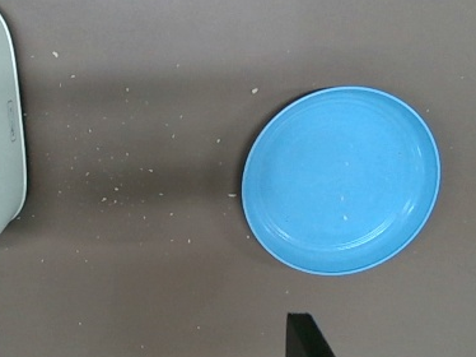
Turning the camera which way, left or right, would succeed in moving the blue plate near (343,170) toward the centre of the frame?
1. left
2. right
-> 2
If the left and right halves of the photo were swapped, would the blue plate near (343,170) end up in the right half?
1. no
2. yes
-> 1
